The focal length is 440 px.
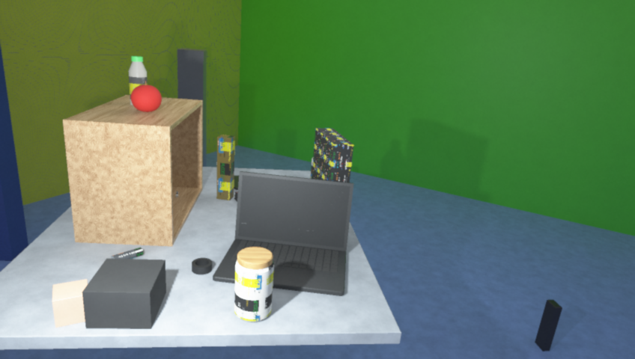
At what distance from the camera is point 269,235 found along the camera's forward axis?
1183 mm

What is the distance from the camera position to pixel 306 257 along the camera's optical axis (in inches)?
44.20

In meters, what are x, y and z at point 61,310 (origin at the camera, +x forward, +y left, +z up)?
(0.808, 0.472, -0.243)

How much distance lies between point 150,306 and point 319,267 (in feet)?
1.346

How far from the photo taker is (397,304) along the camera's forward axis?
234.6cm

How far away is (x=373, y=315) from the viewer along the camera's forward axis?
930 mm

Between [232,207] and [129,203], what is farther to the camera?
[232,207]

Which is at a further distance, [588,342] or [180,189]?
[588,342]

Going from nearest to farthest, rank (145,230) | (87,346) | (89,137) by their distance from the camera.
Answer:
(87,346) < (89,137) < (145,230)

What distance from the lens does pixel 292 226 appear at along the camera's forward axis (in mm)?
1175

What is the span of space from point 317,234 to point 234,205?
392mm

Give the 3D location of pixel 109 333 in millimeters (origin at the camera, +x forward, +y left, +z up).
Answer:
(812, 386, -286)

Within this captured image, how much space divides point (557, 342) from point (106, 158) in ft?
7.164

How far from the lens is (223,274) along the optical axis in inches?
39.87

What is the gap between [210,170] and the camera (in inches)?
69.59

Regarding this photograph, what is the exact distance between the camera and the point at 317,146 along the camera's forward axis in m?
1.297

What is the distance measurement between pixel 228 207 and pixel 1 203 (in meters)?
1.664
